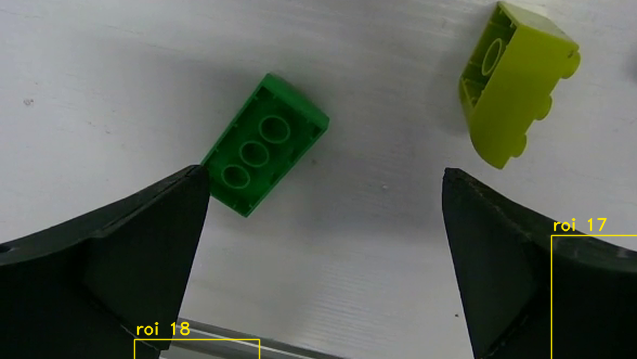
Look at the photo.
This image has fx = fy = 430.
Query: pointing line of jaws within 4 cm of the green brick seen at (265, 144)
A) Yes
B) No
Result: A
